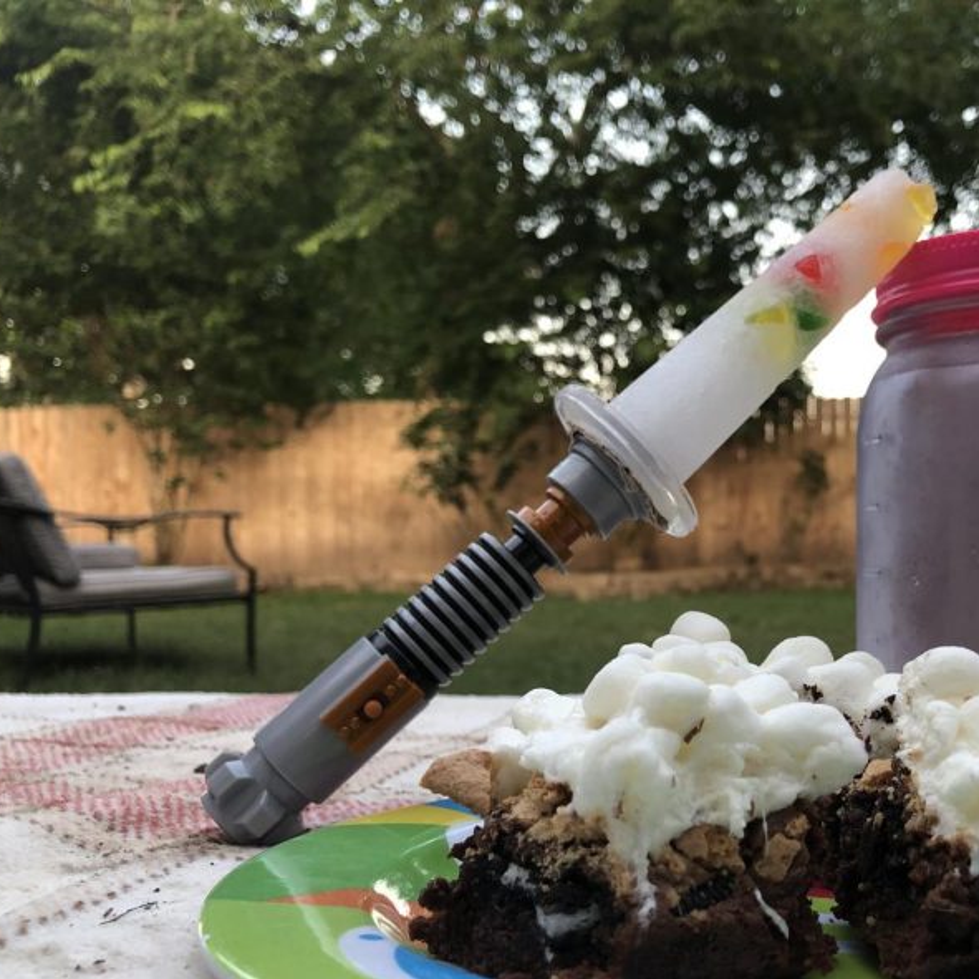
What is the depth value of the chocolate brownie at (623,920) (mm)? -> approximately 389 millimeters
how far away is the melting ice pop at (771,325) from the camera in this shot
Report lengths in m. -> approximately 0.544 meters
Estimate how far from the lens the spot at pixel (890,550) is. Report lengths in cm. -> approximately 55.5 centimeters
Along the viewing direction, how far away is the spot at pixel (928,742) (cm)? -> approximately 42.0 centimeters
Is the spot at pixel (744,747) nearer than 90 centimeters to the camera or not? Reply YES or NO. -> YES
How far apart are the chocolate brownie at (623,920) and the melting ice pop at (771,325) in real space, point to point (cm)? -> approximately 21.1 centimeters
